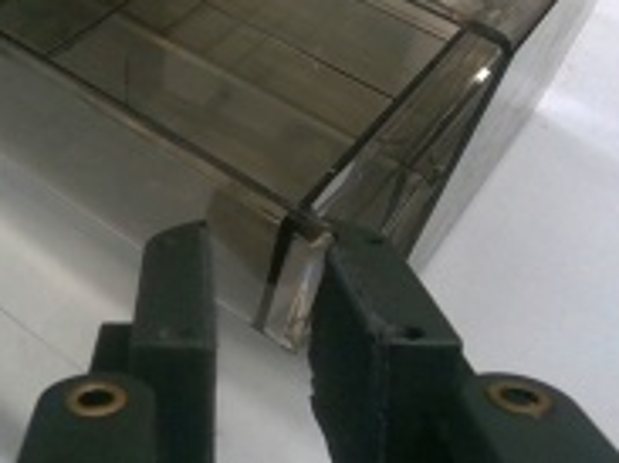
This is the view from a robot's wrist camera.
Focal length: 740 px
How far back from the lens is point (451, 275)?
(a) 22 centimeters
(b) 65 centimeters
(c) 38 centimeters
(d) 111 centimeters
(a)

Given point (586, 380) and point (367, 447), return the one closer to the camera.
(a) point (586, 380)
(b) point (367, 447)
(b)

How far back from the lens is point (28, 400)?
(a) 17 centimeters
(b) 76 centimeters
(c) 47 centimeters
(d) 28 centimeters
(a)

